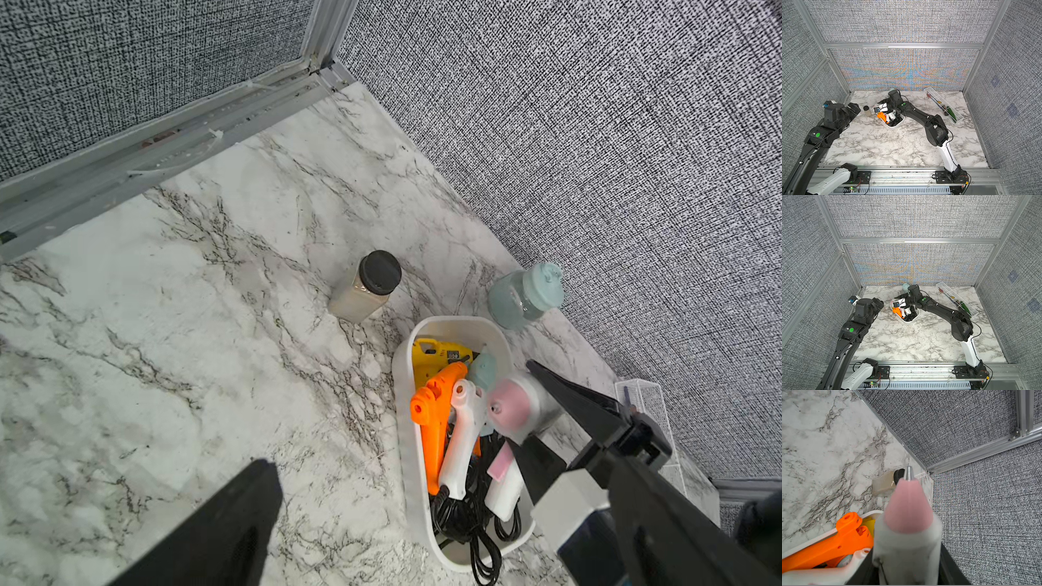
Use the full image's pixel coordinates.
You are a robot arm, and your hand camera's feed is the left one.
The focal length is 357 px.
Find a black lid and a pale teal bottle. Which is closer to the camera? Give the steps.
Black lid: pixel (381, 271), depth ~ 36.3 cm
Pale teal bottle: pixel (523, 297), depth ~ 52.7 cm
Depths: 36.3 < 52.7
Answer: black lid
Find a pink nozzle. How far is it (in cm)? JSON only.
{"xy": [511, 407], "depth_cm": 25.5}
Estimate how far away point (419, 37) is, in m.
0.54
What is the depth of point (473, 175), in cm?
63.3
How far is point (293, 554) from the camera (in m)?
0.33
